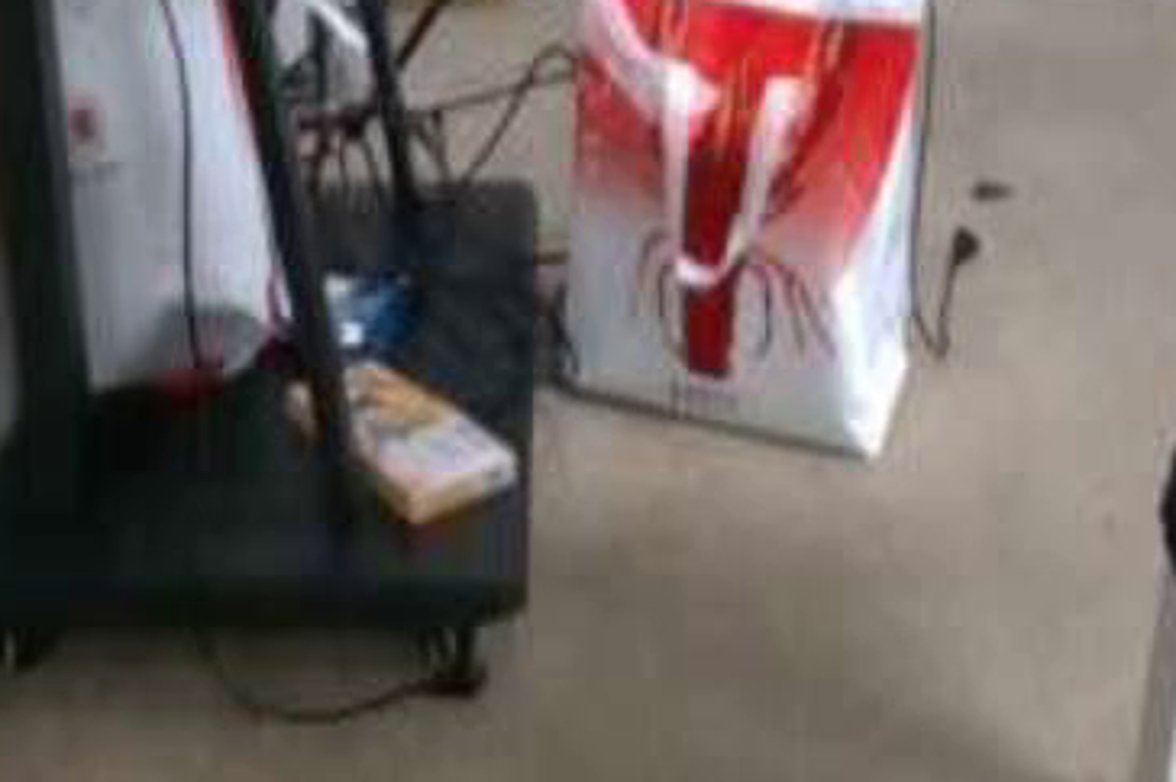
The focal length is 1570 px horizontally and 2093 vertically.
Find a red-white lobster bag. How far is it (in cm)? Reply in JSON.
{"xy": [751, 114], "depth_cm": 125.4}
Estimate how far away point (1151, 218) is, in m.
1.73
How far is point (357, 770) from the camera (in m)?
1.01
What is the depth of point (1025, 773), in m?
0.98
